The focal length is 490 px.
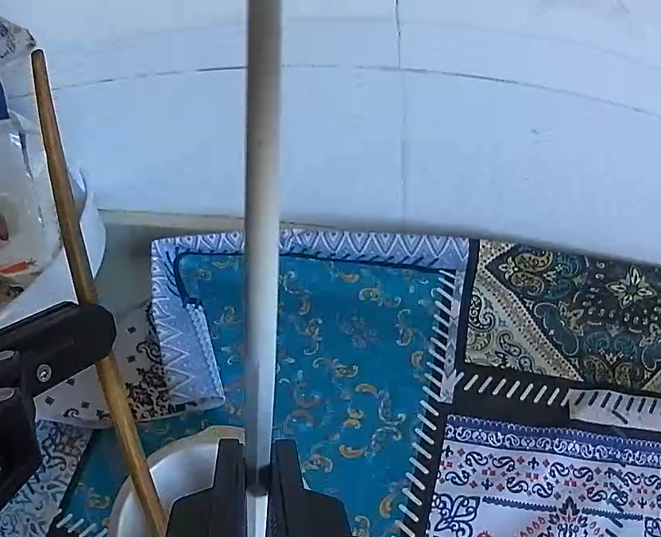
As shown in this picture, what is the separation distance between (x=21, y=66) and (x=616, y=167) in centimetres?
34.6

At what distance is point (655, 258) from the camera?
0.294 m

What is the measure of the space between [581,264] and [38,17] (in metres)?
0.402

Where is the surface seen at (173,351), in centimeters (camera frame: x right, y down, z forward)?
(-10.2, 5.4, 30.6)

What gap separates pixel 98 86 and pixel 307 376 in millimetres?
253

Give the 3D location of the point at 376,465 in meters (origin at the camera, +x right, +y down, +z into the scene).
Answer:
(0.031, 0.119, 0.281)

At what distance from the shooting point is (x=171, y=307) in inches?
13.30

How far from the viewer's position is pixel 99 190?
0.381 m

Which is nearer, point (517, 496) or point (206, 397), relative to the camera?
point (517, 496)

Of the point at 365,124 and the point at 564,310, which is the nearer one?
the point at 365,124

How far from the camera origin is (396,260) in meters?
0.338

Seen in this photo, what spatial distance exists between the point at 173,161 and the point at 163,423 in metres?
0.191

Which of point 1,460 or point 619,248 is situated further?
point 619,248

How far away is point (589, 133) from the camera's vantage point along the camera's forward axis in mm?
252

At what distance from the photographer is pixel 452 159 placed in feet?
0.963

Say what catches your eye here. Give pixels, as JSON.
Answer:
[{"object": "pale grey stick", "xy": [264, 208]}]

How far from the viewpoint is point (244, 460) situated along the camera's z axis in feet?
0.343

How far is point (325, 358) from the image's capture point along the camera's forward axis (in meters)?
0.336
